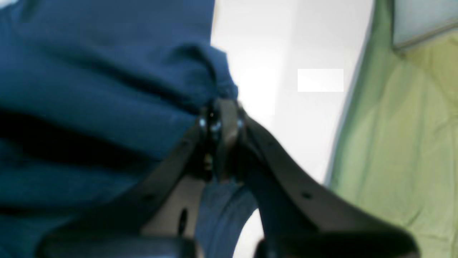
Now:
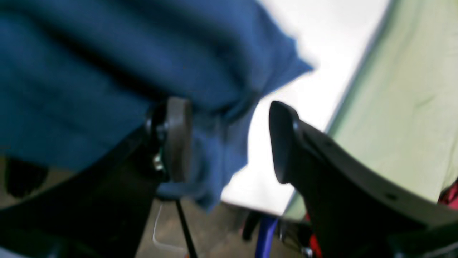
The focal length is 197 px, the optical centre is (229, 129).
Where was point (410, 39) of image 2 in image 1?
[365, 170]
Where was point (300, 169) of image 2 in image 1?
on the gripper
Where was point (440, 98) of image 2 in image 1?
[428, 206]
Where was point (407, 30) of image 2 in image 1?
[359, 164]
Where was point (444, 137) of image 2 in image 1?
[453, 242]
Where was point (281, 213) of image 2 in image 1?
out of view
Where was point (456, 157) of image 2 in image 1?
out of view
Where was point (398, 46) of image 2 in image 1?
[354, 181]
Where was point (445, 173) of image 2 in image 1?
out of view
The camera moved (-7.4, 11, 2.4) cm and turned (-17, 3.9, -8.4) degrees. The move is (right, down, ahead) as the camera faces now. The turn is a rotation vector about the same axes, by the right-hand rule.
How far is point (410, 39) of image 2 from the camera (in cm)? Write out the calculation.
Match in image 1: (365, 170)
Lens distortion: small
Without the rotation = (365, 170) rotated by (17, -3.9, 8.4) degrees = (340, 128)
Shift in y = 128 - 39 = 89 px
Pixels from centre = 128 - 129 = -1 px
Depth = (focal length * move down - pixels from centre * move ahead) / shift = (197 * 11 - (-1) * 2.4) / 89 = (2167 - (-2.4)) / 89 = 2169.4 / 89 = 24.4 cm
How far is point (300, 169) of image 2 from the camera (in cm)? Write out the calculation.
Match in image 1: it moves with the camera, so can't triangulate
Depth by eye ~ 8.2 cm
